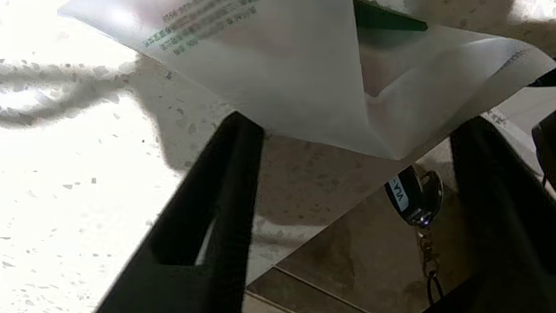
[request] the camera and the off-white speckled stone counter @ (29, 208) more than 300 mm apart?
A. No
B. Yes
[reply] A
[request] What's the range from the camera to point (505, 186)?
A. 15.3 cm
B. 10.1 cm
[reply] B
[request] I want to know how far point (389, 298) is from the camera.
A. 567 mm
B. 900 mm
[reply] B
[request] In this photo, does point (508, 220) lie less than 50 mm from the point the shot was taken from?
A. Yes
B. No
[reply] B
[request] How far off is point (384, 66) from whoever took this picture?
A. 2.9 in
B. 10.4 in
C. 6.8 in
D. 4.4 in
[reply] D
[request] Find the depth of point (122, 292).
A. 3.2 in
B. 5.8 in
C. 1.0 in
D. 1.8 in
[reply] A
